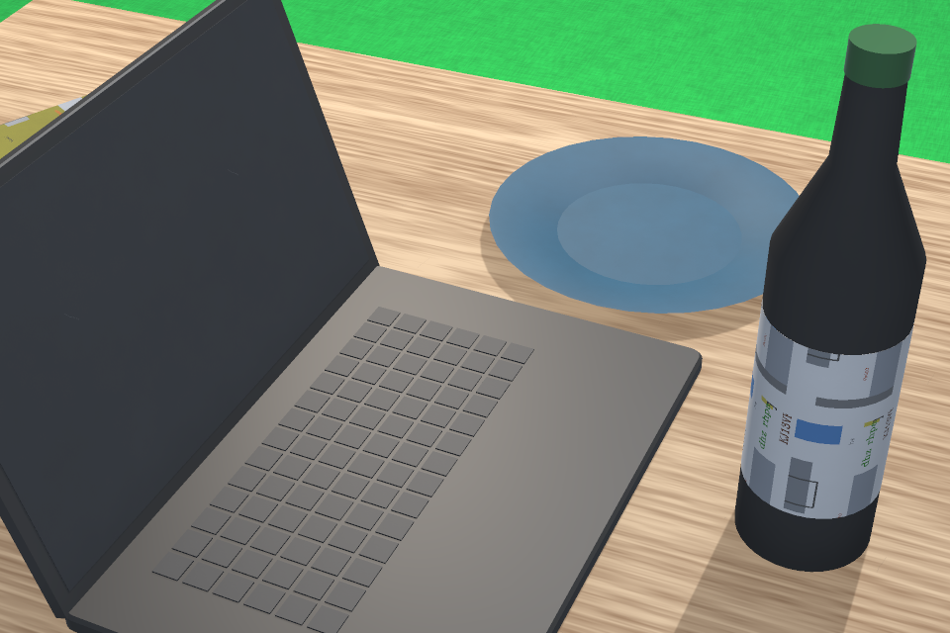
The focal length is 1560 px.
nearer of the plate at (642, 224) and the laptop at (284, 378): laptop
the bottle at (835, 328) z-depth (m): 0.75
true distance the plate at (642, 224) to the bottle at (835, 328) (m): 0.38
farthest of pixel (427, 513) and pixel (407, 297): pixel (407, 297)
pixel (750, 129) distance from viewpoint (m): 1.24
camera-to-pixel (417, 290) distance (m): 1.05
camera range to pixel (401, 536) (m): 0.86
